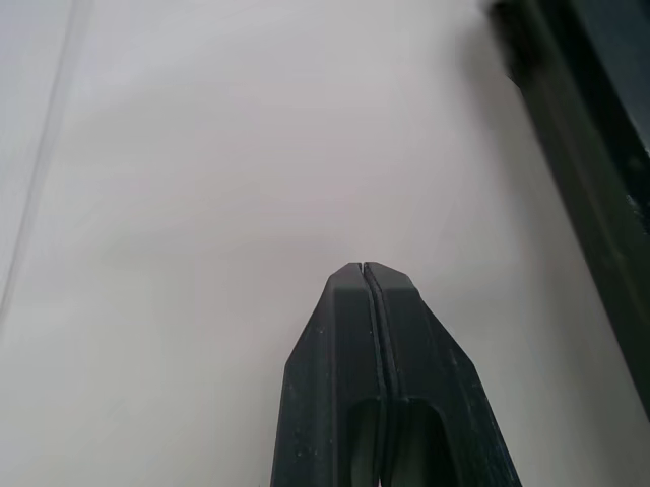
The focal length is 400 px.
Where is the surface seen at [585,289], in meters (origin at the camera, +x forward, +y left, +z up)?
(0.095, -0.063, -0.011)

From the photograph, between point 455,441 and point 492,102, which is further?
point 492,102

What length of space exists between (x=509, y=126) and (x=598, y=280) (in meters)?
0.048

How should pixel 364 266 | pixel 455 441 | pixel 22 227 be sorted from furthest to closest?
pixel 22 227
pixel 364 266
pixel 455 441

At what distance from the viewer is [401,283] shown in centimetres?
7.8

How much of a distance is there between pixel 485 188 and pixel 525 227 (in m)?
0.015

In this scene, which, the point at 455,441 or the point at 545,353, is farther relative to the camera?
the point at 545,353

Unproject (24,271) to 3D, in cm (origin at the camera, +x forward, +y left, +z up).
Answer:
(14.2, 10.8, -1.0)

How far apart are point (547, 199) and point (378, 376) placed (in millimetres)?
72

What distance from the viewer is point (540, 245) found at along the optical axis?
0.098 meters

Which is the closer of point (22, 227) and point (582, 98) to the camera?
point (582, 98)

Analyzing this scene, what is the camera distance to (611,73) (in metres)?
0.086

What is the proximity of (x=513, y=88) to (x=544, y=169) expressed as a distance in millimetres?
27

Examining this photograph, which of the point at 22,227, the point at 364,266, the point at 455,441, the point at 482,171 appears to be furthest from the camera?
the point at 22,227

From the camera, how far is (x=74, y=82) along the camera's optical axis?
0.169 metres

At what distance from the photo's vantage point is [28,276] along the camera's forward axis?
141mm

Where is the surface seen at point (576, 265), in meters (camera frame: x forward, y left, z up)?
(0.095, -0.060, -0.005)

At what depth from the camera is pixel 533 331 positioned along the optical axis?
94 mm

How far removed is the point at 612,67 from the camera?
8.6 cm

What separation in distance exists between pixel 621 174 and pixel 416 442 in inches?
2.62

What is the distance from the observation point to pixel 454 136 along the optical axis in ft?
0.371

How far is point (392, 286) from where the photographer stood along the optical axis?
76 mm
